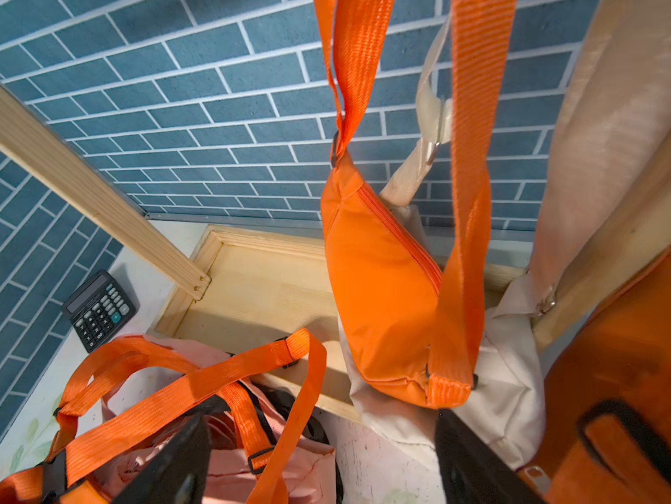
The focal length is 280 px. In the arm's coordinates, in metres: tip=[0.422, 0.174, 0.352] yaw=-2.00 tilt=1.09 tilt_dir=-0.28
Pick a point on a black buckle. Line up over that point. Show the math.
Black buckle: at (54, 469)
Going straight down, the gripper lands at: (387, 458)
Offset right in the image ≈ -0.351 m
Offset up in the image ≈ -0.014 m
Image right, in the arm's axes = (cos(yaw), sin(yaw)) = (cos(-2.00), sin(-2.00)) = (-0.416, -0.909)
Image up, in the arm's axes = (-sin(yaw), cos(yaw)) = (0.909, -0.416)
Move = offset right × image right + offset up × image up = -0.351 × (-0.416, -0.909) + (-0.014) × (0.909, -0.416) = (0.133, 0.325) m
New position = tip + move = (0.422, 0.174) + (0.133, 0.325) = (0.555, 0.499) m
Length of the move = √(0.133² + 0.325²) = 0.351 m
Lined up before moving (within 0.02 m)? 0.351 ≥ 0.02, so no
